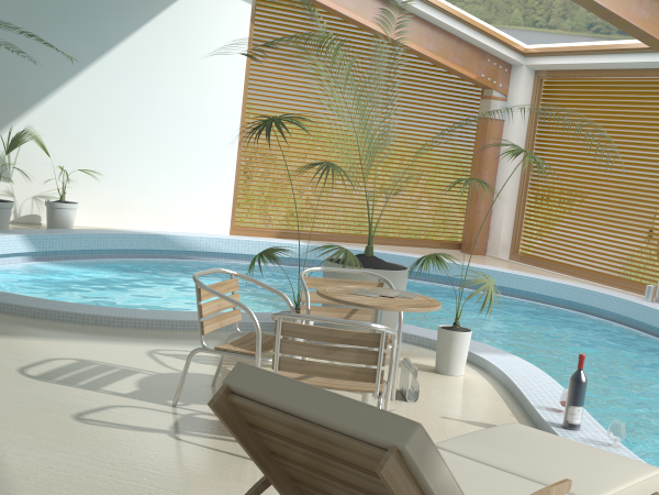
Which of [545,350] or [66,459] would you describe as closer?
[66,459]

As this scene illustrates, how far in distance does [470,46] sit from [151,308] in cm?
772

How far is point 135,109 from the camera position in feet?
43.7

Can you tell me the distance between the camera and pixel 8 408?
16.5ft

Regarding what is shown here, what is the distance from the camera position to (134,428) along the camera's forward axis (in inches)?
194

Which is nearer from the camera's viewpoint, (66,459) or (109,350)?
(66,459)

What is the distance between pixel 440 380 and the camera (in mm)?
6702

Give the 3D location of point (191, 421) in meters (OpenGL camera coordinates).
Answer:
(-0.72, -0.92, -5.14)

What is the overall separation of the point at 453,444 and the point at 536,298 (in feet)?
31.0

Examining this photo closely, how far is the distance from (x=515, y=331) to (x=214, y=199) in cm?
531

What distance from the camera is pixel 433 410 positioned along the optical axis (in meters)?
5.87

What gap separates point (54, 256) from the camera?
11.8m

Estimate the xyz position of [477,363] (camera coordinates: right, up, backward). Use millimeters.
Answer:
(1117, -876, -7285)

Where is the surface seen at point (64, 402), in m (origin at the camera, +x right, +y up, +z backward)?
(-1.41, -0.83, -5.26)

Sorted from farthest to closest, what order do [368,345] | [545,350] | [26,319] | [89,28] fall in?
[89,28] > [545,350] > [26,319] > [368,345]

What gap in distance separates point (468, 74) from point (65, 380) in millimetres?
10686

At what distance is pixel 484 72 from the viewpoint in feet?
50.0

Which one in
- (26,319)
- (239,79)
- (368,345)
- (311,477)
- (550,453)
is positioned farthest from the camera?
(239,79)

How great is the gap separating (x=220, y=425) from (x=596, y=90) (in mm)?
10681

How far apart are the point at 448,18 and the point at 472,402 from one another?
30.8 feet

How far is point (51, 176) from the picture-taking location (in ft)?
42.6

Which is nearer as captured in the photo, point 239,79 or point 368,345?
point 368,345

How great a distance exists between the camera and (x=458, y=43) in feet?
49.1
